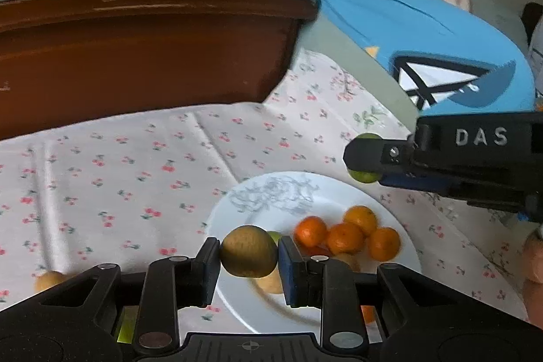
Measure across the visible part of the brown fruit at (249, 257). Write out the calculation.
Physical span ≈ 2.4 cm
Opposite edges: (249, 225), (249, 278)
Span in pixels = 278 - 225 = 53 px
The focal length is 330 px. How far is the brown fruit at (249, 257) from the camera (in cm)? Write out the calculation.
Distance from the camera = focal length · physical span / span in pixels = 330 · 2.4 / 53 = 14.9 cm
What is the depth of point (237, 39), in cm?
40.6
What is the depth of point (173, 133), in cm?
39.2
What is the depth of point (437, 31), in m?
0.274
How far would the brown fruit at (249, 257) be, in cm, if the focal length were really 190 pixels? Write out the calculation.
Distance from the camera = focal length · physical span / span in pixels = 190 · 2.4 / 53 = 8.6 cm
